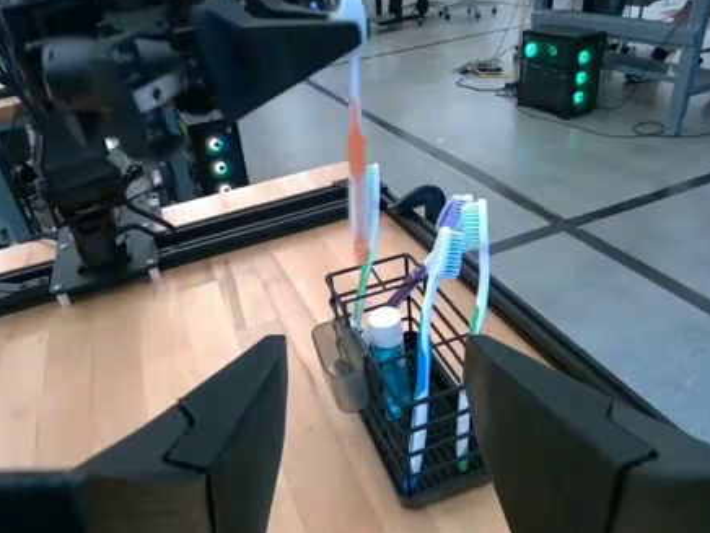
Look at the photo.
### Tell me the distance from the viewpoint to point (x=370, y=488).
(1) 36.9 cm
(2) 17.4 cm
(1)

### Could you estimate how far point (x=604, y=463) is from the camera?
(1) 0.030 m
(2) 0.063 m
(2)

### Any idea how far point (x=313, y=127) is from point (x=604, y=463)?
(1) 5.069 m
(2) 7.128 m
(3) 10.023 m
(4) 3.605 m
(4)

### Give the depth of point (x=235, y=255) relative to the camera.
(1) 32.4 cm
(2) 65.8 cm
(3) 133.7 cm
(2)

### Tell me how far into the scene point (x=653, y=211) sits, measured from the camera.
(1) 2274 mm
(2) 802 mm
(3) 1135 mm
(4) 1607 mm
(1)

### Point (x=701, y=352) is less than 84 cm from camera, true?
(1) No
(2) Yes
(1)

